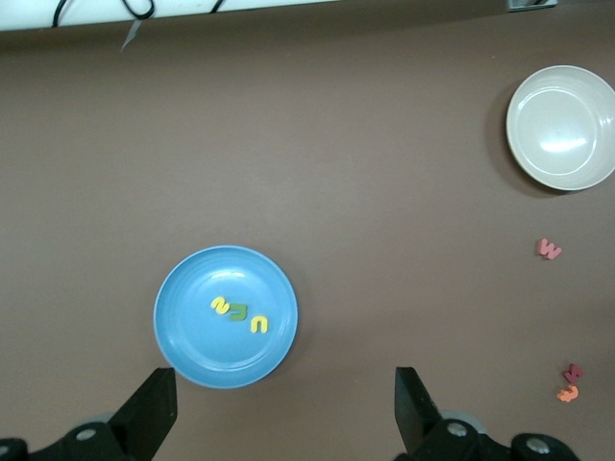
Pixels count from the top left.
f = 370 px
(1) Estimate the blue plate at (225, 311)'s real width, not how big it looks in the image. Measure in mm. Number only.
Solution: 198
